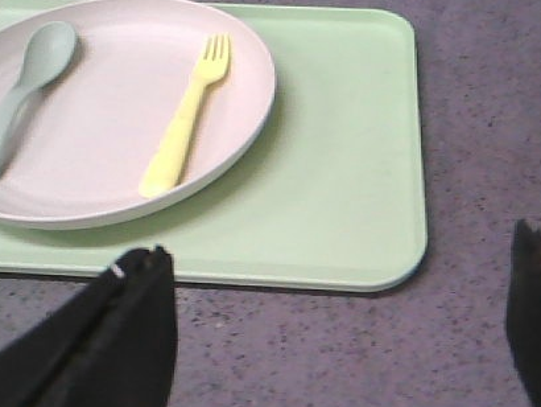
The tray at pixel (321,206) is placed, relative to the plate at pixel (89,136), to the right in this shot.
the on-screen vertical direction for getting the plate at pixel (89,136) to the tray at pixel (321,206) is down
